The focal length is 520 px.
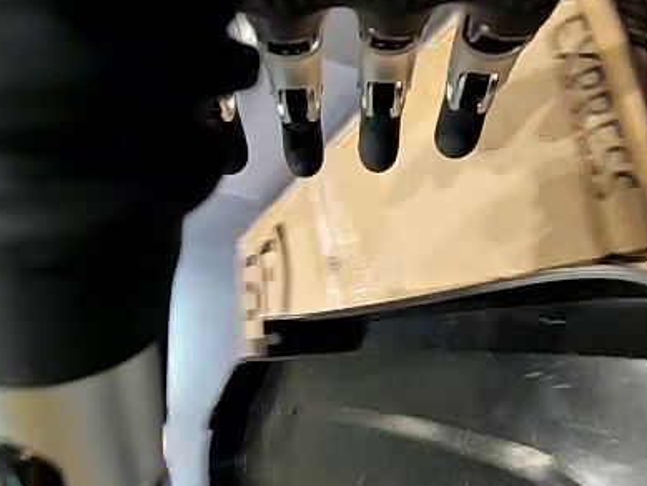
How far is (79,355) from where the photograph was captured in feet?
0.205

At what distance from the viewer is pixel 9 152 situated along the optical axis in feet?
0.166

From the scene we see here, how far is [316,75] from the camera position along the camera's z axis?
0.495 feet

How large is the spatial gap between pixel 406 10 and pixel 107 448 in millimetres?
75

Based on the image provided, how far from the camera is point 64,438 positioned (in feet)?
0.223

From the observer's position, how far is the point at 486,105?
0.475 feet

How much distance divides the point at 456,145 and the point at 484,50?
4.0 centimetres

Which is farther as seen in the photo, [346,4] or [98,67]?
[346,4]

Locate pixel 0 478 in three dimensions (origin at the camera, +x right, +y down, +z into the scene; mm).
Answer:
(-42, 31, 71)

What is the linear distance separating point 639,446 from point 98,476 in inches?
6.14

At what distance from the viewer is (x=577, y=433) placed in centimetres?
17.2

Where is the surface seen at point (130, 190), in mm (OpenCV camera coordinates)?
(-20, -6, 57)

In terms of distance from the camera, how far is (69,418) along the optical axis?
0.218ft

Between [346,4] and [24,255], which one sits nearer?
[24,255]

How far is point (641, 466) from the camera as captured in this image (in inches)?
6.12

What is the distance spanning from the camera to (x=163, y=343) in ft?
0.238

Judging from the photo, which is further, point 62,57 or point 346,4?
point 346,4

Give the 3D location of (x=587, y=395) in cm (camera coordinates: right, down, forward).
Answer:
(8.8, 5.1, 17.1)

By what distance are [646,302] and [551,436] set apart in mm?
59

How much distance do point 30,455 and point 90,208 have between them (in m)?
0.036
